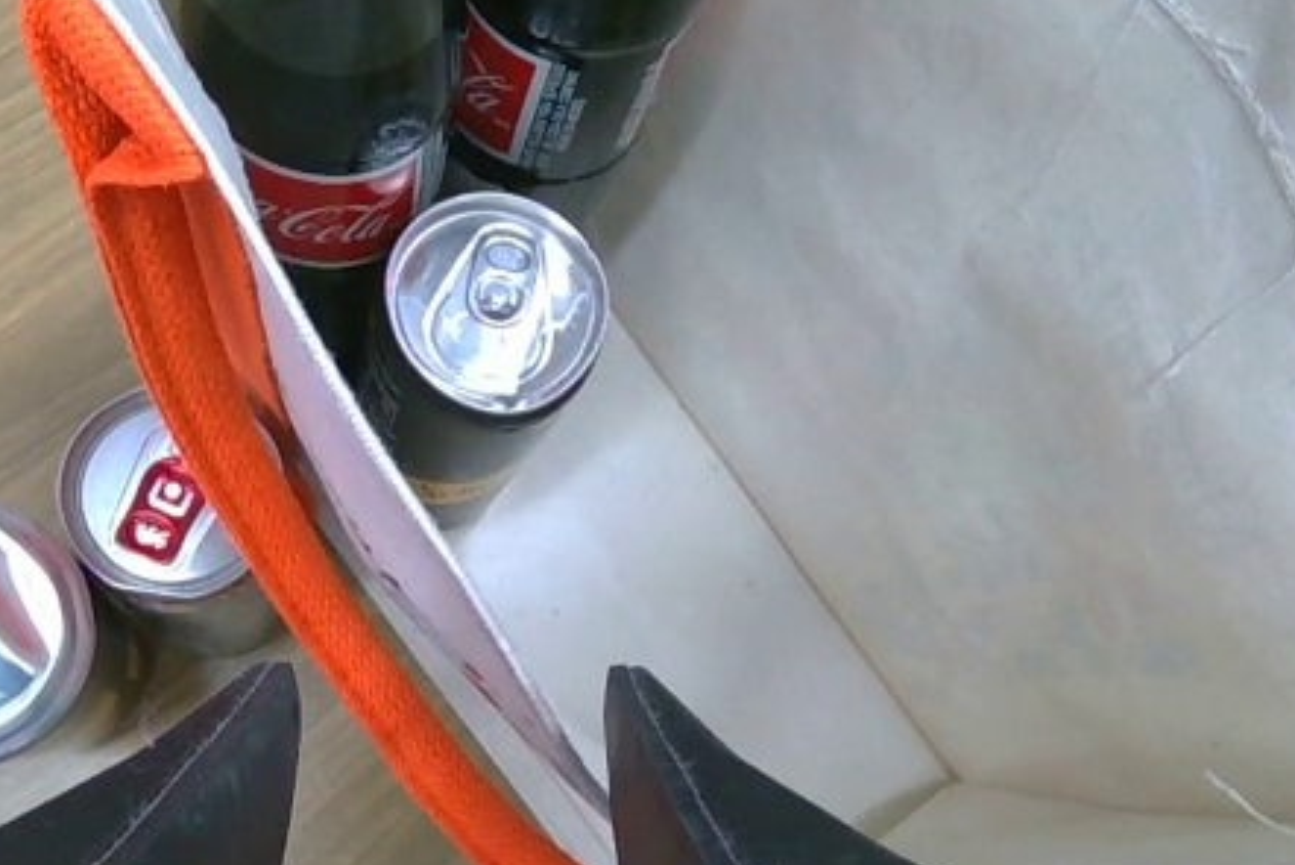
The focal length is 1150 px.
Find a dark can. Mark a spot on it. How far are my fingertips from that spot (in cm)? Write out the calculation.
Where the fingertips would meet: at (447, 689), depth ≈ 14.9 cm
Dark can: at (493, 324), depth ≈ 26.8 cm
Ahead = object depth - fingertip depth = 26.8 - 14.9 = 11.9 cm
Right of the fingertips ≈ 0.6 cm
Down from the fingertips ≈ -7.0 cm
Straight-line distance = sqrt(ahead^2 + right^2 + down^2) = sqrt(11.9^2 + 0.6^2 + (-7.0)^2) = 13.8 cm
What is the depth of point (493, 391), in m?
0.266
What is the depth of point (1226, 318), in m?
0.233
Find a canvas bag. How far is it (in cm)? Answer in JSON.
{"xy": [980, 464], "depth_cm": 31.9}
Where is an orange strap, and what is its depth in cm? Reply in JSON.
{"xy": [168, 236], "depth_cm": 16.1}
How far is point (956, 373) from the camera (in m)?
0.310
